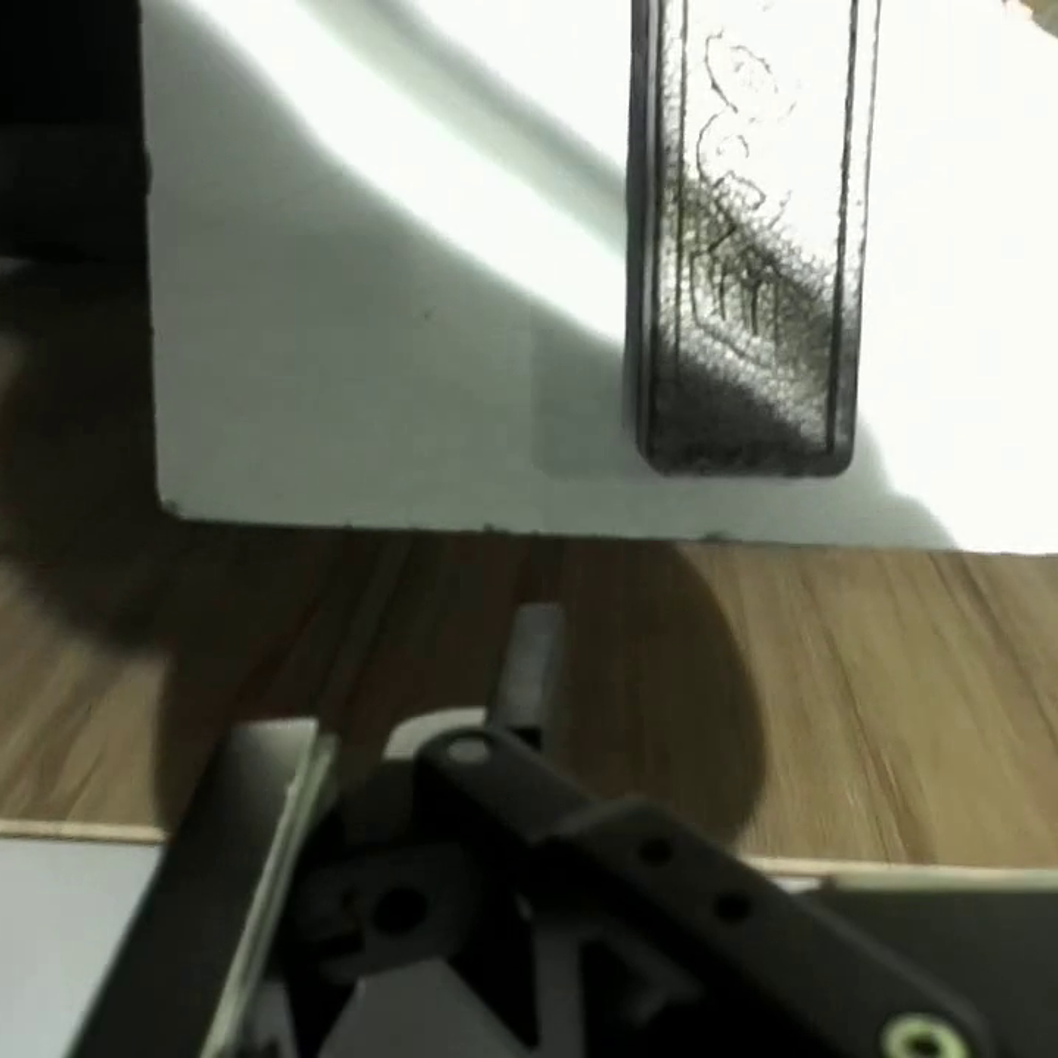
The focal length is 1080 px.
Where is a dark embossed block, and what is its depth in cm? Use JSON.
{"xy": [747, 250], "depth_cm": 25.9}
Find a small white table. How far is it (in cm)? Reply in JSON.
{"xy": [350, 382], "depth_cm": 27.8}
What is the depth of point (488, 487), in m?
0.281
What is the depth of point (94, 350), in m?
0.919
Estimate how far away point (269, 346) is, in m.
0.277
